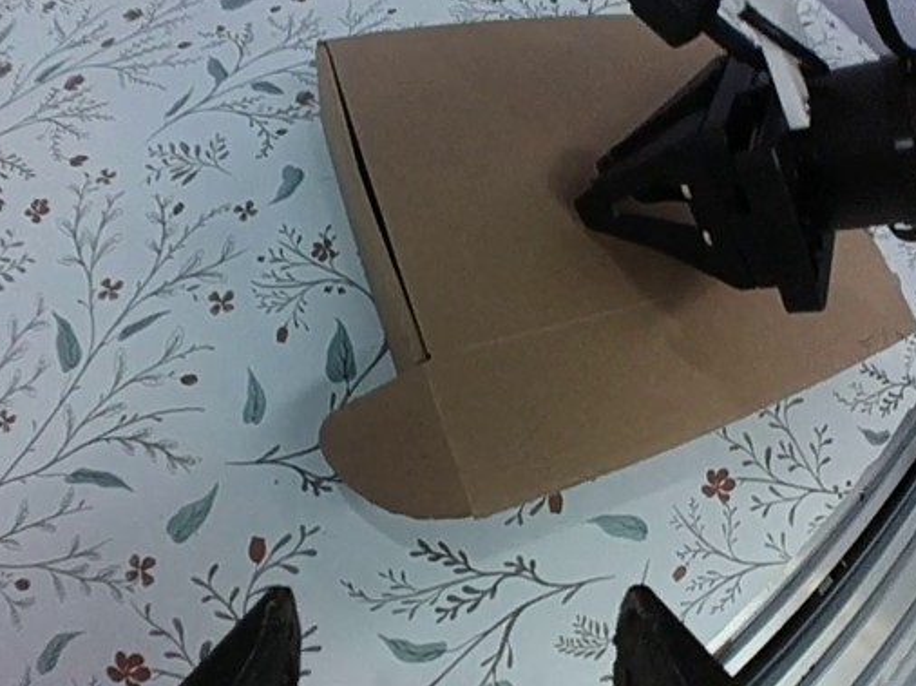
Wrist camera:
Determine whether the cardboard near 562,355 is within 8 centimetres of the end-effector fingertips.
nope

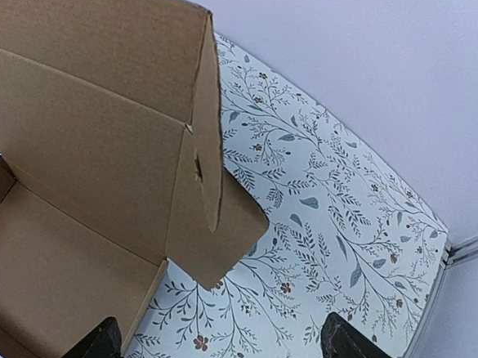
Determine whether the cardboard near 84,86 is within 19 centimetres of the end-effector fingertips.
yep

